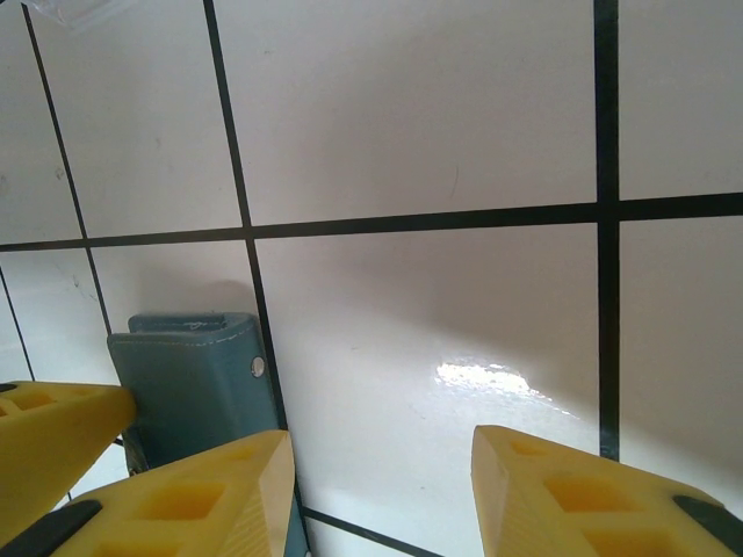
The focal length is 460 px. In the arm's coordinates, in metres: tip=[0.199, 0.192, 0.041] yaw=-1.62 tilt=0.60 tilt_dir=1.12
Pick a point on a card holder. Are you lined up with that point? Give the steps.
Card holder: at (192, 383)
Going straight down, the gripper lands at: (445, 390)
Offset right in the picture ~ -0.076 m
Offset up in the picture ~ -0.007 m
Picture right, in the arm's axes = (cos(yaw), sin(yaw)) = (cos(-1.62), sin(-1.62)) = (-0.049, -0.999)
Picture up, in the arm's axes = (-sin(yaw), cos(yaw)) = (0.999, -0.049)
Move = offset right * picture right + offset up * picture up = -0.076 * (-0.049, -0.999) + (-0.007) * (0.999, -0.049) = (-0.003, 0.076) m
New position = tip + move = (0.199, 0.192) + (-0.003, 0.076) = (0.196, 0.268) m
Distance to move = sqrt((-0.003)**2 + 0.076**2) = 0.076 m
Lined up (within 0.02 m)? 0.076 >= 0.02, so no
